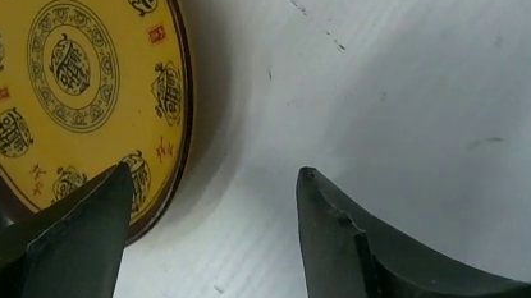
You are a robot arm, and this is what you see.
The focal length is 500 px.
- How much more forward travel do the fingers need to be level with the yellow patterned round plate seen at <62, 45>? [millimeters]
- 71 mm.
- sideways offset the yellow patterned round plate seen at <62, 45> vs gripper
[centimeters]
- 6.4 cm left.
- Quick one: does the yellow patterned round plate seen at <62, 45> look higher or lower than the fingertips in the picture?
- Higher.
